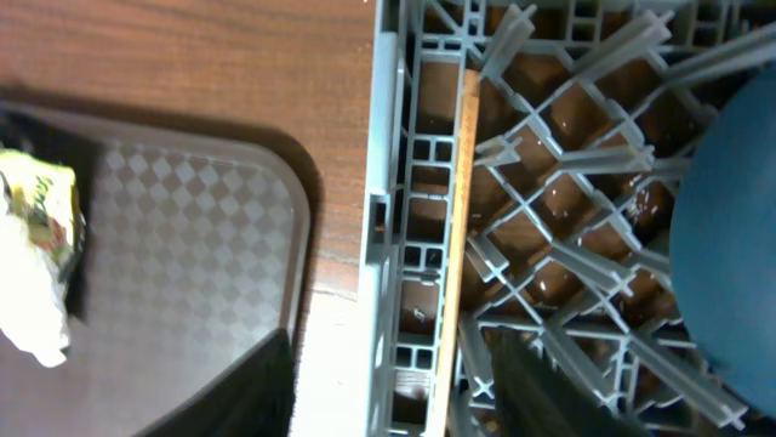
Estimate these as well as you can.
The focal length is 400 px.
The remaining forward travel before the fingers are even with the dark-blue plate at (728, 243) is seventy-three millimetres.
Compared with the jaws, the dark-blue plate at (728, 243) is off to the right.
